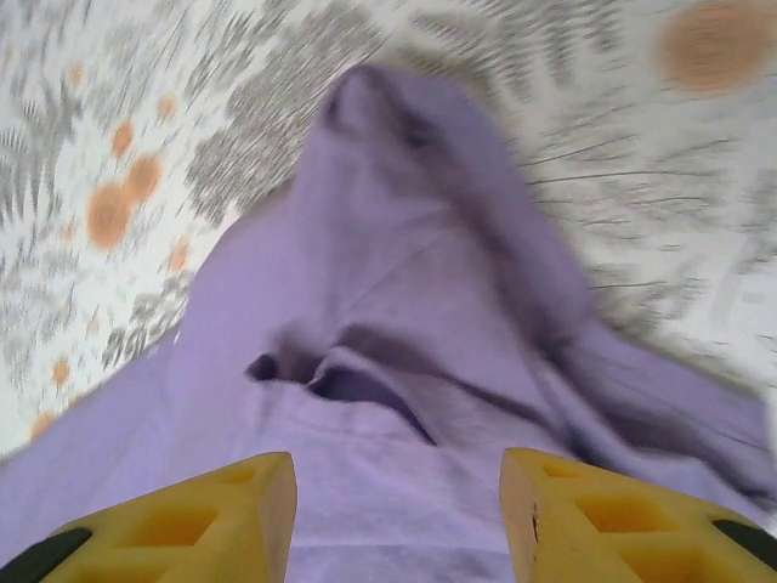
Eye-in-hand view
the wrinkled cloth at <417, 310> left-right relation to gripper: right
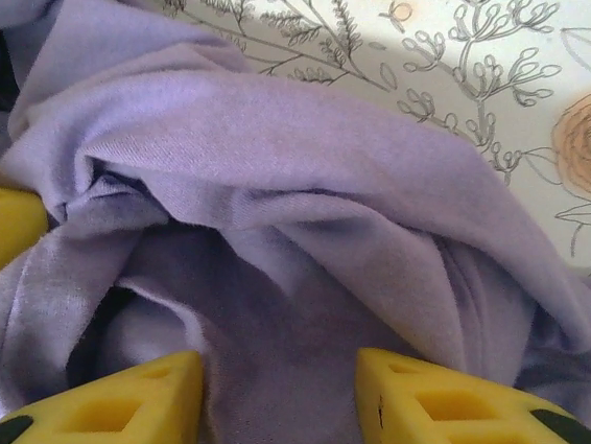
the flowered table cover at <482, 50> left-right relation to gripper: right
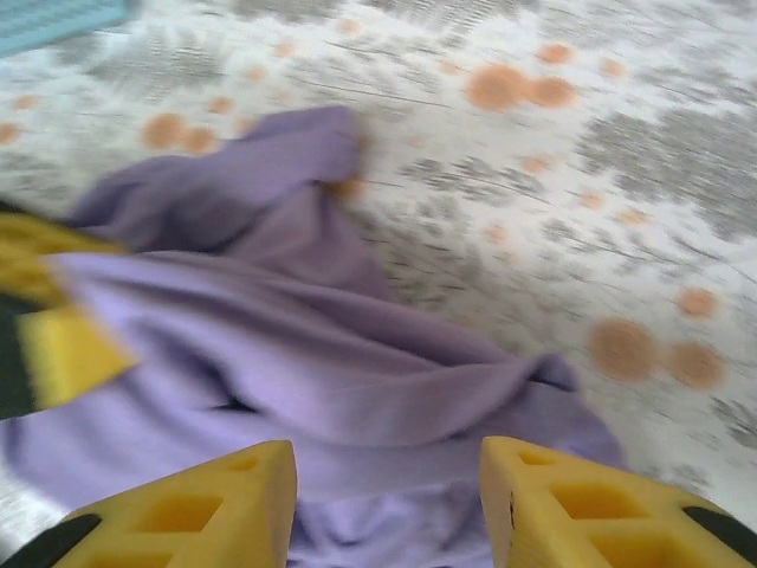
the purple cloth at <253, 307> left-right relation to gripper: left
